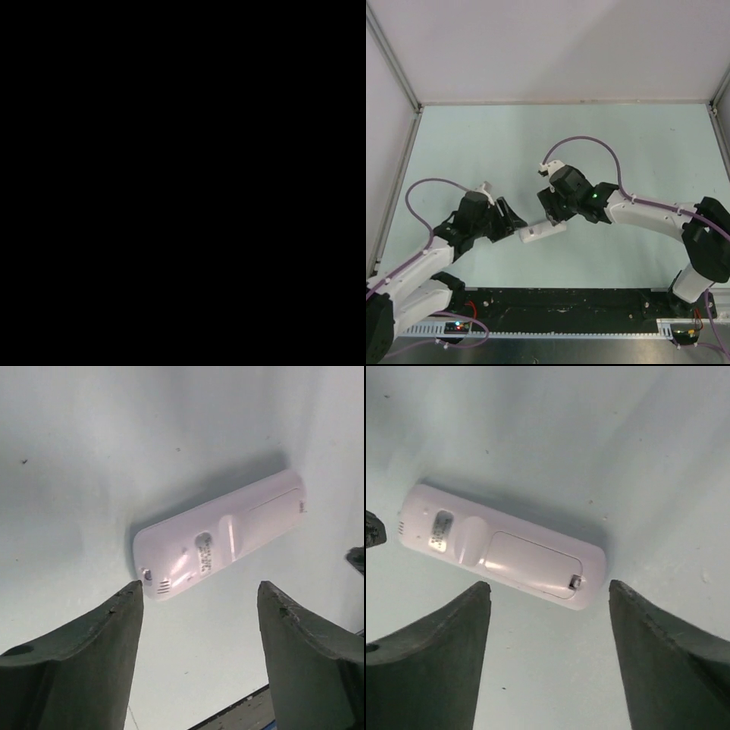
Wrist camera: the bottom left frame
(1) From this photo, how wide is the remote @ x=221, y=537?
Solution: 1.6 inches
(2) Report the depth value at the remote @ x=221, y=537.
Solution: 7.7 inches
